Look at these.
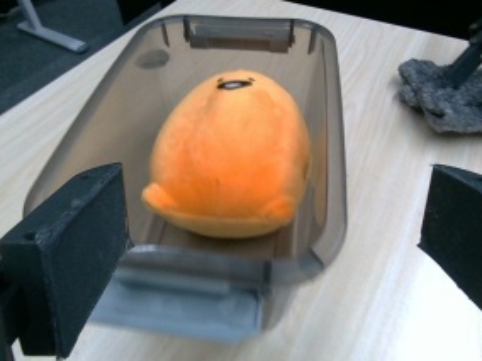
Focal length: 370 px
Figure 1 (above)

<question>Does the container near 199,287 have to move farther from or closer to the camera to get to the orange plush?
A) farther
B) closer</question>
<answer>A</answer>
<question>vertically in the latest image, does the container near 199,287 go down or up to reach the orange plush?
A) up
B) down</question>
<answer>A</answer>
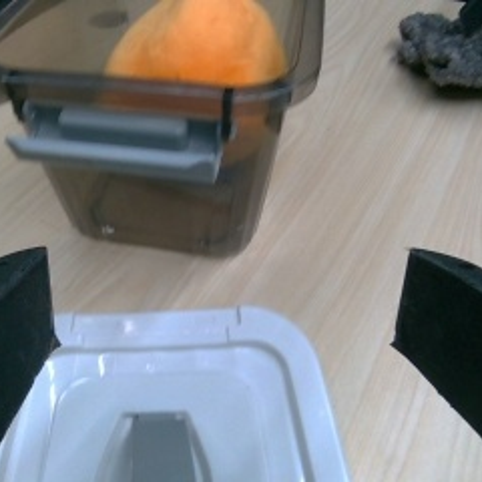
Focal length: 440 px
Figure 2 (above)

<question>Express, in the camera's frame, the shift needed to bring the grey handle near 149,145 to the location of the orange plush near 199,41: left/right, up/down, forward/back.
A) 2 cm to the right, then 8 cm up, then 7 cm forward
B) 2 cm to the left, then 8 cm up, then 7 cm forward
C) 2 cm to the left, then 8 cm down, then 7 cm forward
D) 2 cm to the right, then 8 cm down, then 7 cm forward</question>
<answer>A</answer>
